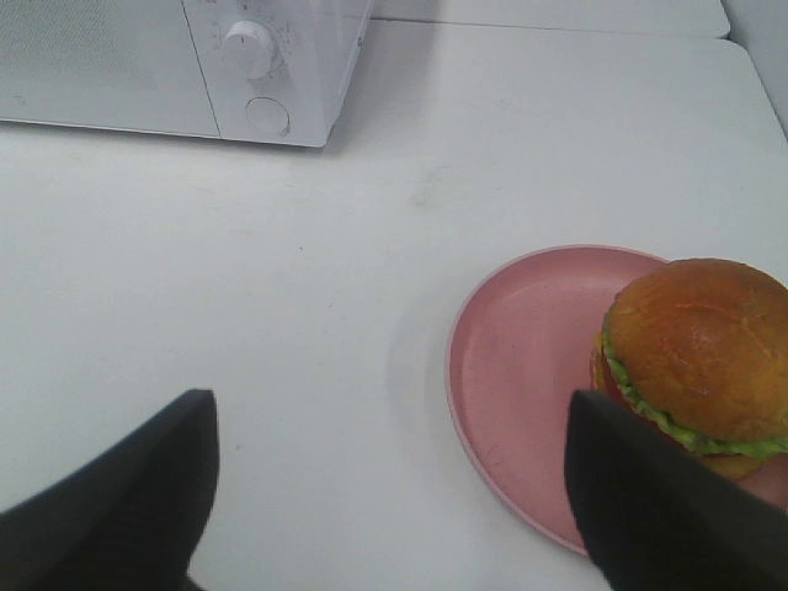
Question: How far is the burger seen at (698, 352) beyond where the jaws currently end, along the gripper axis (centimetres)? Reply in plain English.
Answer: Roughly 15.3 cm.

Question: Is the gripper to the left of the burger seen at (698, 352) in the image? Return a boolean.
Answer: True

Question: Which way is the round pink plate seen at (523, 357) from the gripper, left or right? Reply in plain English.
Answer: Going by the photo, right.

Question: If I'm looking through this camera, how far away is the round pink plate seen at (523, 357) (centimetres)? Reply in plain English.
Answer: 40.4 cm.

